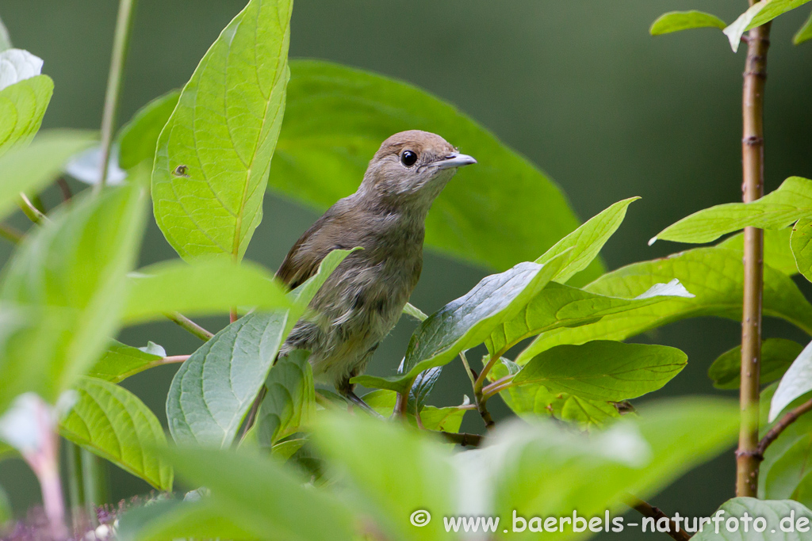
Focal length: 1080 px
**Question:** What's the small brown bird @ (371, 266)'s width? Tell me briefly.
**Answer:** A gripper closing on the small brown bird @ (371, 266) needs an opening of about 1.5 inches.

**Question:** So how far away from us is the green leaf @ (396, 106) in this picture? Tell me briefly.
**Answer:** In this image, the depth of the green leaf @ (396, 106) is roughly 12.7 inches.

